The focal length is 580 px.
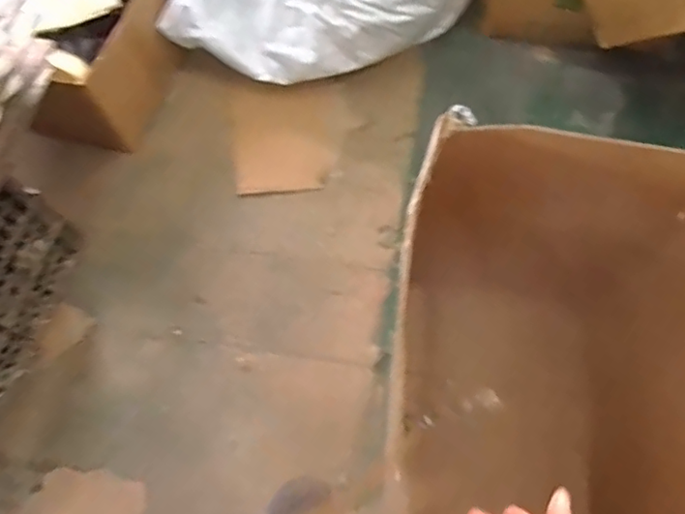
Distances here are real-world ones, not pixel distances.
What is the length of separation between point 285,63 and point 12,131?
771 millimetres

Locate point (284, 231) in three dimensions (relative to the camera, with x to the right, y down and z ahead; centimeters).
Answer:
(-15.8, -7.3, 165.8)

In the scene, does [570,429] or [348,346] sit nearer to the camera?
[570,429]

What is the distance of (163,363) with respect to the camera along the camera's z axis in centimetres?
154.1

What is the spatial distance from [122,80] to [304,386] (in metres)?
0.962

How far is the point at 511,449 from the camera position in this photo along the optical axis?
1.442 metres

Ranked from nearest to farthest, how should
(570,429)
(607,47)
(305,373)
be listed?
(570,429) → (305,373) → (607,47)

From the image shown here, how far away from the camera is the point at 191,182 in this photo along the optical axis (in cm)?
169.7

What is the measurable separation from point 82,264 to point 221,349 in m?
0.456

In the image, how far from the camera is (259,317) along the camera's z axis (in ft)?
5.169

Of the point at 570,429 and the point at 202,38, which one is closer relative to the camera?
the point at 570,429

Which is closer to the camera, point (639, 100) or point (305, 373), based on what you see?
point (305, 373)

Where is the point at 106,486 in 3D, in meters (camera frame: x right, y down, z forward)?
(-0.531, 0.520, 1.430)

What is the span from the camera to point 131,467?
1447mm

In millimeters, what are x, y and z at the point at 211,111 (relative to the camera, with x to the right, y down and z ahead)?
(-387, -436, 1758)

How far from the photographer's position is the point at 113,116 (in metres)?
1.675

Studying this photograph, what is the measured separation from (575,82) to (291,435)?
1418mm

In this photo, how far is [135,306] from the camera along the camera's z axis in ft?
5.211

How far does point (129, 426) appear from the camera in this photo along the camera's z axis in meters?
1.483

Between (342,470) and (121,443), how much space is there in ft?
1.724

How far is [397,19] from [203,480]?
1271mm

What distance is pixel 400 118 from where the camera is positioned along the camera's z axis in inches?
69.86

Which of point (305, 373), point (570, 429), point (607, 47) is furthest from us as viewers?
point (607, 47)
